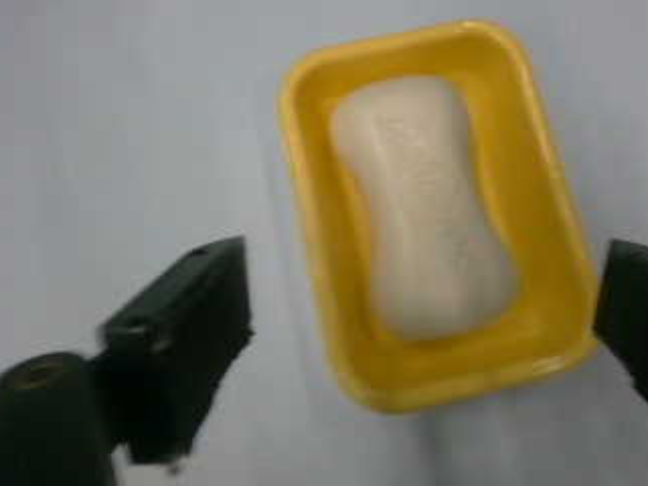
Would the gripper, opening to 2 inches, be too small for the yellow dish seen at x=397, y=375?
Yes
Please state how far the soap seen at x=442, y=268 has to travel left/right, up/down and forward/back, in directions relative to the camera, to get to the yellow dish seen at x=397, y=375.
0.5 inches left, 1.5 inches down, 0.4 inches forward
